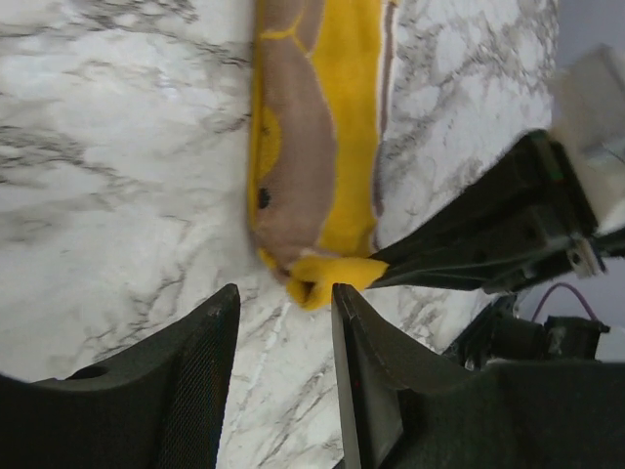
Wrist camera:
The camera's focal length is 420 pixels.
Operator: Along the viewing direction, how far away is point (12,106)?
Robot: 6.2 inches
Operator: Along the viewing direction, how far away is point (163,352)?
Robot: 3.3 inches
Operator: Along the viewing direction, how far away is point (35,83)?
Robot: 6.4 inches
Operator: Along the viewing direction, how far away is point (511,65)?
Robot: 21.2 inches
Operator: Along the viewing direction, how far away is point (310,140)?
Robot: 10.2 inches
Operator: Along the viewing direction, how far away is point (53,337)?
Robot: 7.1 inches
